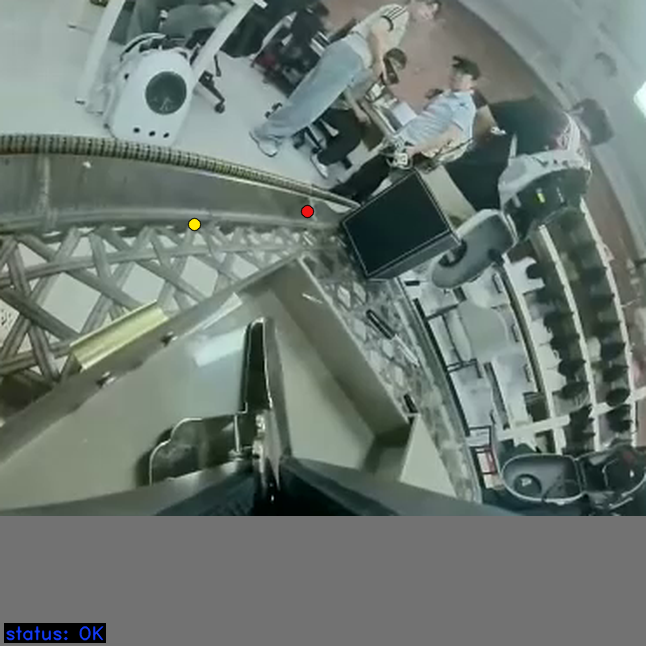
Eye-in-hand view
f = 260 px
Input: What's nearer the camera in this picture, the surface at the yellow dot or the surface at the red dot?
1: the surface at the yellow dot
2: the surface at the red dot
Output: 1
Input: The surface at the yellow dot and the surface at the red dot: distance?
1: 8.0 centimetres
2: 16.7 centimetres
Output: 2
